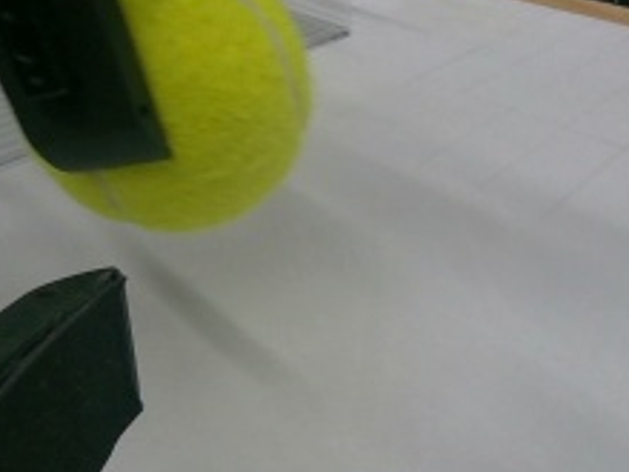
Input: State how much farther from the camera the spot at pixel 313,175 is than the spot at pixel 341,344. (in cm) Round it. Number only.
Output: 8
